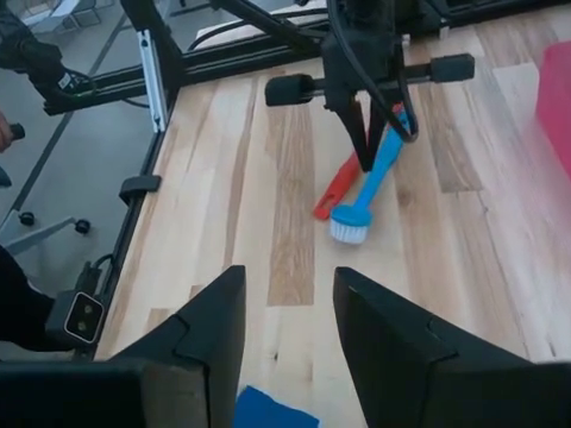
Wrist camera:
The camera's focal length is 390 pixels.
- How far off is pixel (22, 171) from whoever took this picture? Give it in cm. Tell me briefly.
- The range from the camera to pixel (22, 171) is 229.8 centimeters.
- Does pixel (466, 102) sit beyond the 20 centimeters mark from the camera?
- yes
- Find out if pixel (130, 293) is farther than 77 centimeters from the camera
- no
- what depth is pixel (290, 264) at
Give it in cm. Tell me briefly.
- In this image, the depth of pixel (290, 264) is roughly 41.4 centimeters.
- Given pixel (63, 41) and pixel (400, 395), return the one closer to the camera. Tell me briefly.
- Depth-wise, of pixel (63, 41) and pixel (400, 395), the nearer is pixel (400, 395).
- I want to know how far pixel (524, 276) is from the camera. Give it in cm. Tell me briefly.
- From the viewpoint of this photo, pixel (524, 276) is 35.2 centimeters away.
